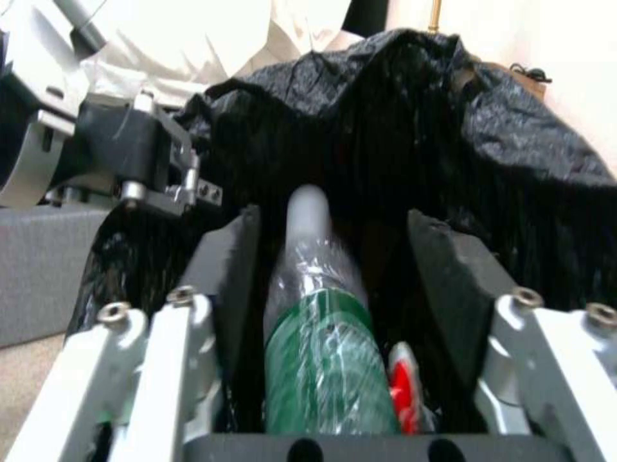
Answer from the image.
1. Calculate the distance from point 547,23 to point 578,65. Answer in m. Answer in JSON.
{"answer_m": 0.105}
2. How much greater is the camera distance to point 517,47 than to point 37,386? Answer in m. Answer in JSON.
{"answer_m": 0.284}
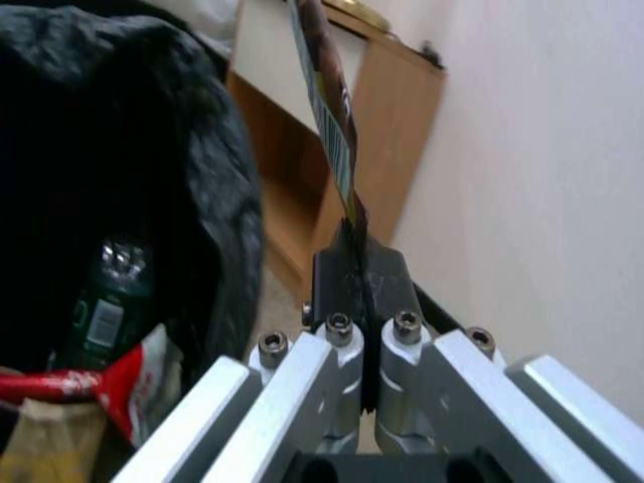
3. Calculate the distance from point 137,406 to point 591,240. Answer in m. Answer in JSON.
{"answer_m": 0.775}
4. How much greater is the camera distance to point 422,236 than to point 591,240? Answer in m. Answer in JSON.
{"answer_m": 0.226}
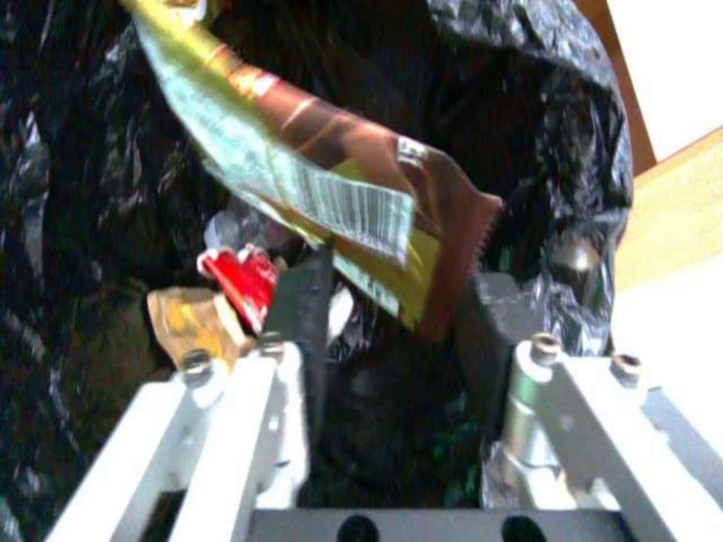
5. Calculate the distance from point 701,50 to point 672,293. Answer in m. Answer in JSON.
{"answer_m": 0.390}
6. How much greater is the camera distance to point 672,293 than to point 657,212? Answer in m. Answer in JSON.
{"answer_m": 0.169}
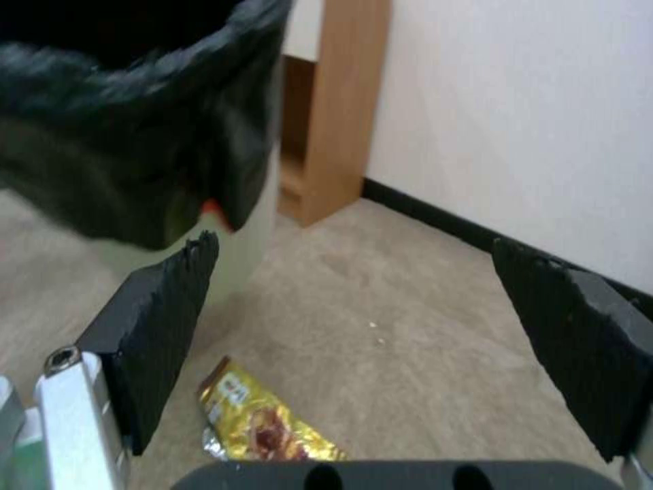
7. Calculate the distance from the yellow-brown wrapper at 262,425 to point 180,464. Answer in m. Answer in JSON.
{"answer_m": 0.084}
